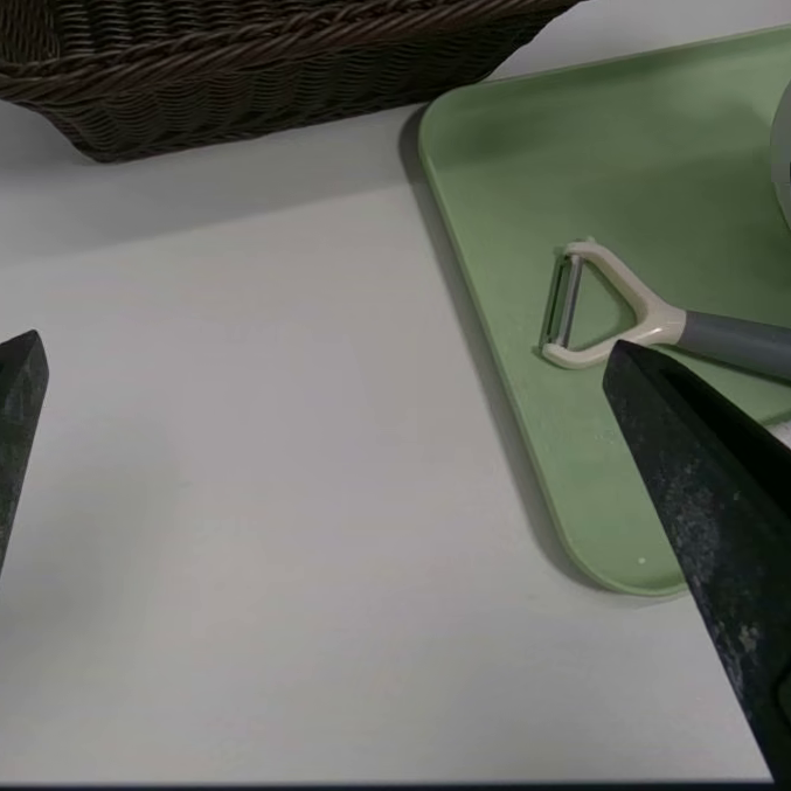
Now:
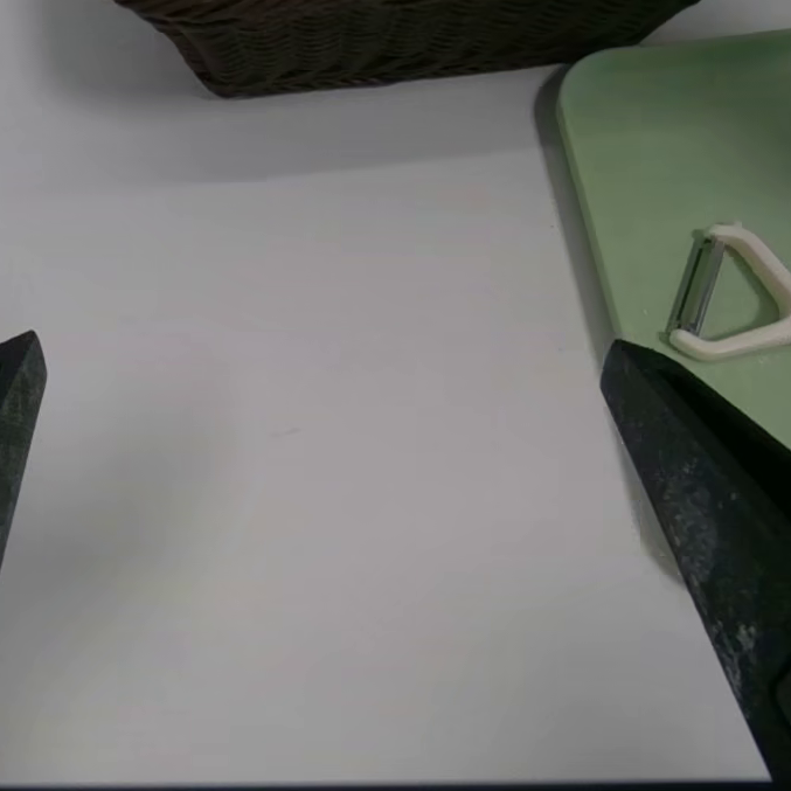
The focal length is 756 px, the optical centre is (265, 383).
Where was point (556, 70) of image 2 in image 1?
[417, 109]
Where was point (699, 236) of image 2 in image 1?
[559, 253]
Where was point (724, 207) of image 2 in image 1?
[575, 225]
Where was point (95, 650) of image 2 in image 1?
[27, 725]
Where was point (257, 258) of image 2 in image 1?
[151, 317]
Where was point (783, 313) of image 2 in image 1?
[639, 318]
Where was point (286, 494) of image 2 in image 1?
[201, 545]
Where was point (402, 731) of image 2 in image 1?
[335, 761]
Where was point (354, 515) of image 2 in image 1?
[268, 557]
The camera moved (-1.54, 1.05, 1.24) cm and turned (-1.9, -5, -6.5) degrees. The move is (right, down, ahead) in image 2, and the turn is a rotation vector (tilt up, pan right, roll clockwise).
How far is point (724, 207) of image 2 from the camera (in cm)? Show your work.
Same point in image 1: (575, 225)
Lens distortion: small
Without the rotation = (575, 225) rotated by (1.9, 5, 6.5) degrees = (676, 233)
Parallax in x = 676 - 724 = -48 px
Pixels from centre = 676 - 265 = 411 px
Depth = (focal length * move right - pixels from centre * move ahead) / parallax = (756 * (-1.54) - 411 * 1.24) / (-48) = (-1164.24 - 509.64) / (-48) = -1673.88 / (-48) = 34.9 cm
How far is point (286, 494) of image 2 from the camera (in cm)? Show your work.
Same point in image 1: (201, 545)
Lens distortion: small
Without the rotation = (201, 545) rotated by (1.9, 5, 6.5) degrees = (251, 514)
Parallax in x = 251 - 286 = -35 px
Pixels from centre = 251 - 265 = -14 px
Depth = (focal length * move right - pixels from centre * move ahead) / parallax = (756 * (-1.54) - (-14) * 1.24) / (-35) = (-1164.24 - (-17.36)) / (-35) = -1146.88 / (-35) = 32.8 cm
